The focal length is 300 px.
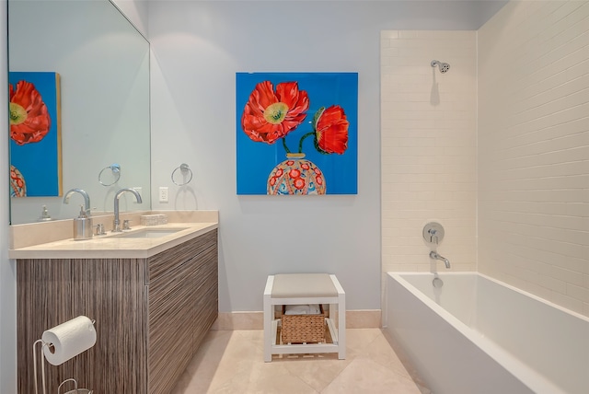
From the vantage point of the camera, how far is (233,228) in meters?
2.38

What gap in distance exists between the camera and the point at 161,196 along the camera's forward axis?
7.77 ft

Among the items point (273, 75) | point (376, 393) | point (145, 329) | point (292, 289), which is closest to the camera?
point (145, 329)

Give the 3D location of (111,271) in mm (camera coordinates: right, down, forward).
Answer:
(-767, 311, 1264)

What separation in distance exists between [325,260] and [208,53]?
6.12 ft

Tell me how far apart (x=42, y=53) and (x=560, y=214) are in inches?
109

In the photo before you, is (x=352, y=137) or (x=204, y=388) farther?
(x=352, y=137)

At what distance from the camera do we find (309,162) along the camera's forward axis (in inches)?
92.5

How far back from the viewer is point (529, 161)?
1.83 metres

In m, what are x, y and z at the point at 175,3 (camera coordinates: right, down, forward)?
(-0.92, -1.50, 2.33)

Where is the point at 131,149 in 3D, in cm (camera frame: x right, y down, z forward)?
(-116, -34, 214)

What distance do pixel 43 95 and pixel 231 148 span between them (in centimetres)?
117

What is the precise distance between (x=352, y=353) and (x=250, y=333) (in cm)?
79

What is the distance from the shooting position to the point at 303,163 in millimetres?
2348

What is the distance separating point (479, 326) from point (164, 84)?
2945 millimetres

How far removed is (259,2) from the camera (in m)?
2.35

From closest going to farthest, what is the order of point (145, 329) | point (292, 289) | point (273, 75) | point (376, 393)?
point (145, 329), point (376, 393), point (292, 289), point (273, 75)

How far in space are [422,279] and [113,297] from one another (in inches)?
80.5

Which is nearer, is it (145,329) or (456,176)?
(145,329)

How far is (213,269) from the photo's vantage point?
88.4 inches

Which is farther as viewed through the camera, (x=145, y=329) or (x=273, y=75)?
(x=273, y=75)

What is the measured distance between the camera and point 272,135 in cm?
233

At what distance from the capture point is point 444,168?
2.37 metres
